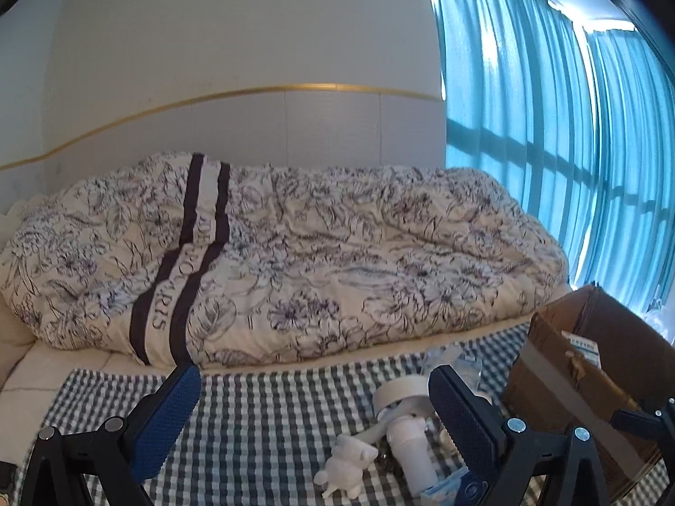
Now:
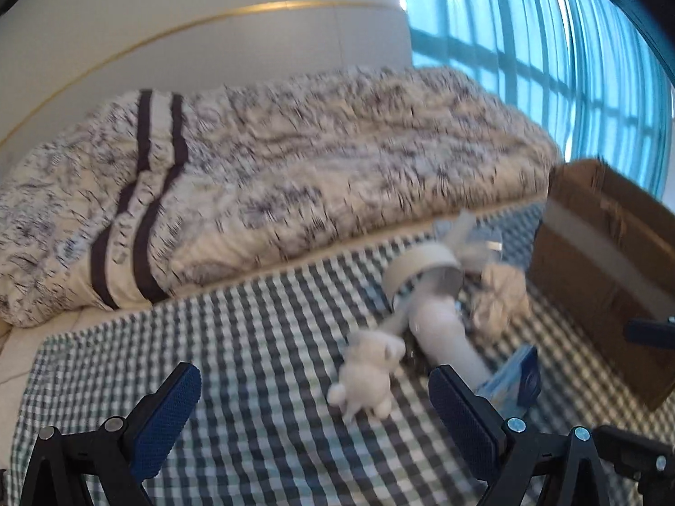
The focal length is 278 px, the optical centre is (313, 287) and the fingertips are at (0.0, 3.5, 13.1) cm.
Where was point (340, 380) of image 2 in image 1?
[325, 468]
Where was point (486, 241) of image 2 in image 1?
[469, 369]
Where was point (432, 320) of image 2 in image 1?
[403, 435]
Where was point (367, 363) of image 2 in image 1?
[346, 460]
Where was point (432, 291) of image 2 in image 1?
[408, 411]
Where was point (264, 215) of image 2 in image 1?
[288, 321]
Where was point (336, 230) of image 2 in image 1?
[346, 343]
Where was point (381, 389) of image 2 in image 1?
[354, 479]
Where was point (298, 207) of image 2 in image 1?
[317, 318]
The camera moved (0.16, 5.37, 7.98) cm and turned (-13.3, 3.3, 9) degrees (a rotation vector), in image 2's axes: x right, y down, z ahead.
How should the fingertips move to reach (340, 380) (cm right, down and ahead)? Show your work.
Same point in image 1: (325, 468)
Lens distortion: too large to triangulate
Depth by eye ≈ 20.5 cm
Right of the camera ≈ 2.0 cm
Down from the camera ≈ 7.2 cm
Offset = (right, down, depth) - fingertips = (2.0, 7.2, 20.5) - (0.0, 3.5, 13.1) = (2.0, 3.7, 7.4) cm
Would closing now pinch that exact spot? no
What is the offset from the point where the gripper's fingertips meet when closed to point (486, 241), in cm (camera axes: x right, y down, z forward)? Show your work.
Same point in image 1: (469, 369)
Lens distortion: too large to triangulate
Depth by eye ≈ 27.1 cm
Right of the camera ≈ 19.7 cm
Down from the camera ≈ -5.3 cm
Offset = (right, down, depth) - fingertips = (19.7, -5.3, 27.1) - (0.0, 3.5, 13.1) = (19.7, -8.8, 14.0) cm
Would closing now pinch that exact spot? no
